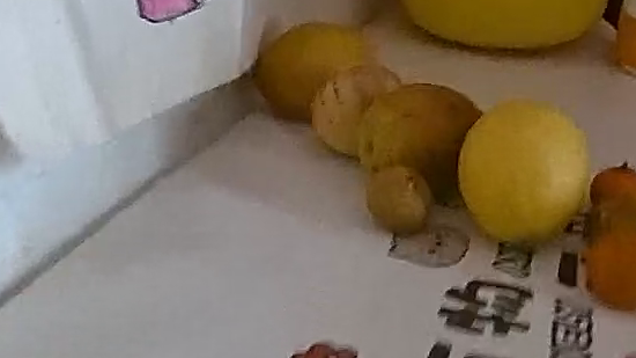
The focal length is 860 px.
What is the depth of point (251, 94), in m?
0.475
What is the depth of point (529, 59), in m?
0.644
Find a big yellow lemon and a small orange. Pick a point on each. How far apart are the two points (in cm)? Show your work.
Big yellow lemon: at (522, 156), depth ≈ 34.7 cm
Small orange: at (630, 276), depth ≈ 32.3 cm
Difference across the image ≈ 6.2 cm
Depth difference = 34.7 − 32.3 = 2.4 cm
Distance = √(difference across the image² + depth difference²) = √(6.2² + 2.4²) = 6.6 cm
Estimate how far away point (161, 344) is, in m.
0.272
